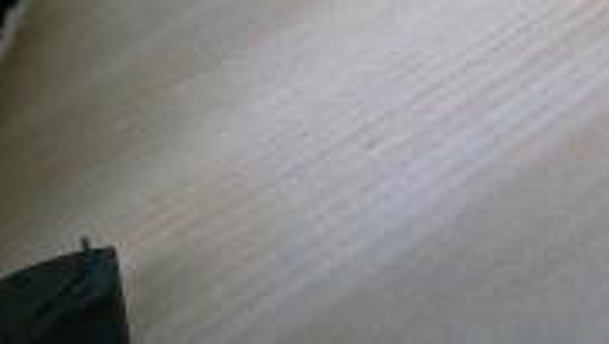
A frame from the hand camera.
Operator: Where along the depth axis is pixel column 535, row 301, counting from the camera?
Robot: Approx. 101 millimetres
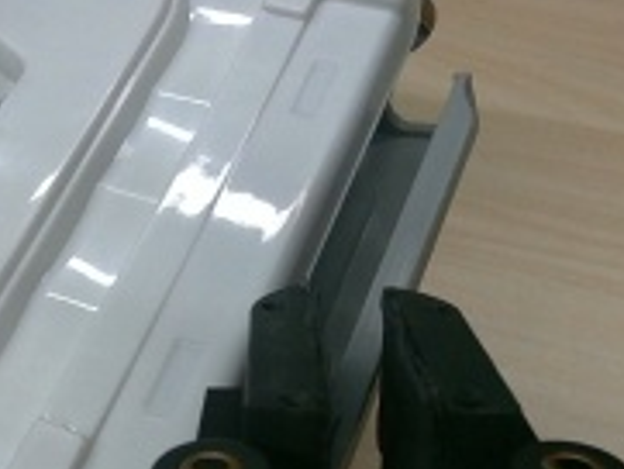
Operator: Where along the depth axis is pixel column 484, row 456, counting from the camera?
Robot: Approx. 72 millimetres
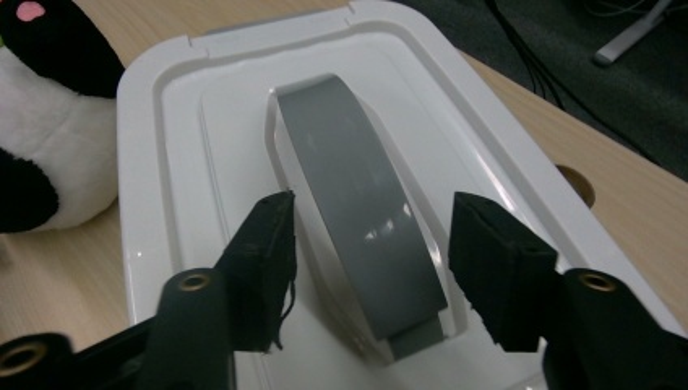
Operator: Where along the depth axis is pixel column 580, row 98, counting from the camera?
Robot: Approx. 1260 millimetres
